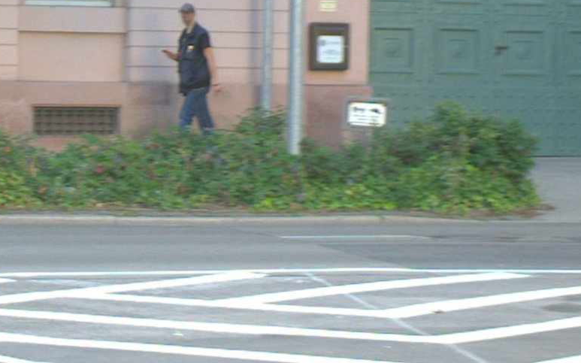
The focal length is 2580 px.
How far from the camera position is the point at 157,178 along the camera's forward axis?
24422 millimetres

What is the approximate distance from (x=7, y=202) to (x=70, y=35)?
6584 mm

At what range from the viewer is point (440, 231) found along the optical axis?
21437mm

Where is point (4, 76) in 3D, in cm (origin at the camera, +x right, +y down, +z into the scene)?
(-327, -119, 2938)

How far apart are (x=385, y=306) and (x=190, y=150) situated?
11795mm

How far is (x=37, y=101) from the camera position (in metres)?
29.5

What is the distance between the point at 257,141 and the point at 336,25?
204 inches

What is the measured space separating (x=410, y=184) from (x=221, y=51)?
495cm

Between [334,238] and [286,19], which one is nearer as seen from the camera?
[334,238]

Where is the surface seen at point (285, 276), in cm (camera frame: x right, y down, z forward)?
(-3, 60, 1641)

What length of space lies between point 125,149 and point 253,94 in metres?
5.00

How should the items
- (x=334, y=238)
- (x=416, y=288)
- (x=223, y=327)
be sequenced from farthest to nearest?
1. (x=334, y=238)
2. (x=416, y=288)
3. (x=223, y=327)

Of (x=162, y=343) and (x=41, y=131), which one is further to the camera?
(x=41, y=131)

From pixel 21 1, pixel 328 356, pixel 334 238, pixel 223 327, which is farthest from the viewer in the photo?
pixel 21 1

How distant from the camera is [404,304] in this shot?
1490 centimetres

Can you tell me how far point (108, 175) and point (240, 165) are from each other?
1.65 m

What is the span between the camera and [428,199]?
980 inches

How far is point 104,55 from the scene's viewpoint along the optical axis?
98.5 ft

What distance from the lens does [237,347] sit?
1275cm

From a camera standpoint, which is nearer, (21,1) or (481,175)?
(481,175)

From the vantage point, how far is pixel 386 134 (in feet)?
102

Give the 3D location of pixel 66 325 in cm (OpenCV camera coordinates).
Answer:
(-119, 76, 1364)

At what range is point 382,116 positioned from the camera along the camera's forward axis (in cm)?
2869
